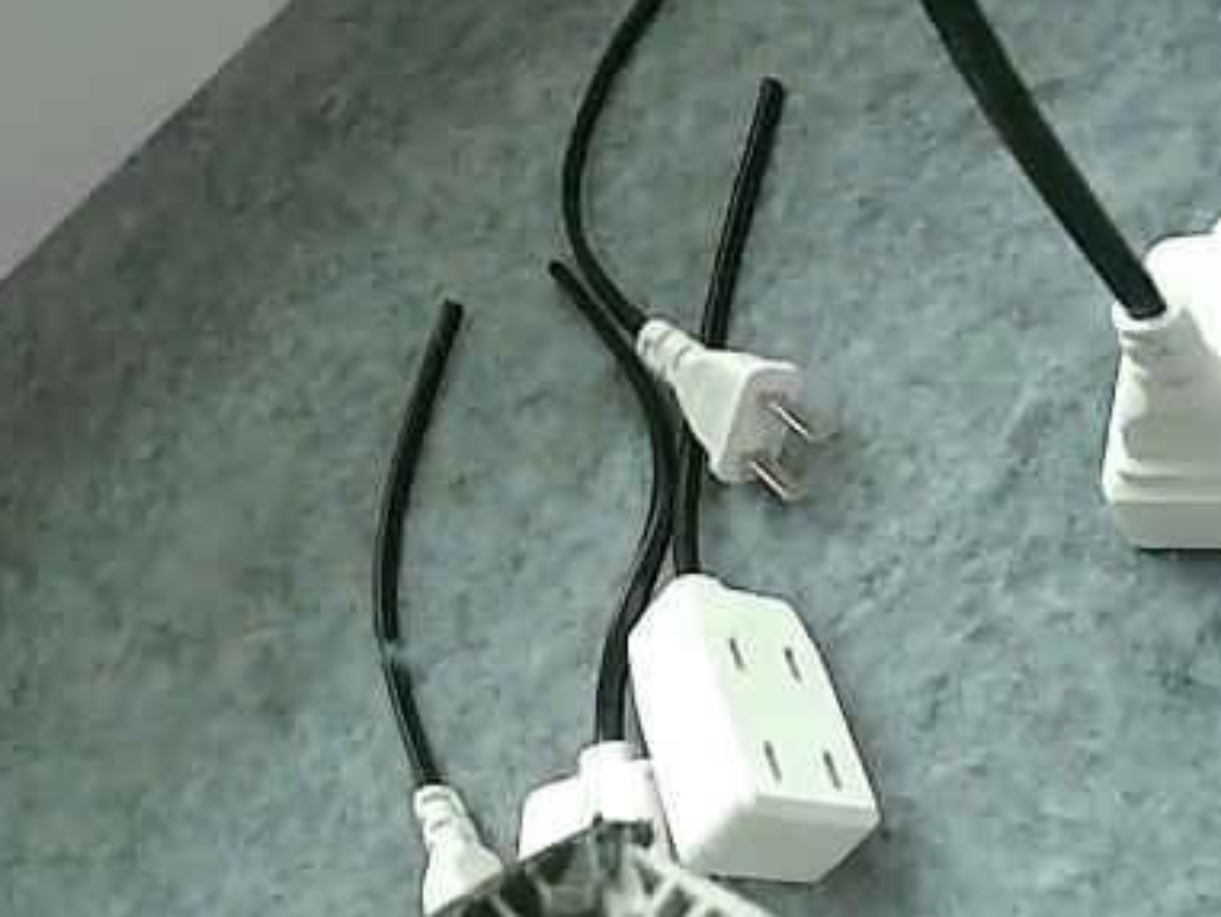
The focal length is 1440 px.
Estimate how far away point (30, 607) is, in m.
0.38
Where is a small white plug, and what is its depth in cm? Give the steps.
Position in the image: (741, 399)
Endpoints: (705, 457), (741, 354)
Size in pixels = √((741 − 705)² + (457 − 354)²) = 109 px
Real size ≈ 2.1 cm
Depth = focal length × real size ÷ size in pixels = 1440 × 2.1 ÷ 109 = 27.7 cm
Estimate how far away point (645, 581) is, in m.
0.27
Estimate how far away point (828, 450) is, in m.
0.28
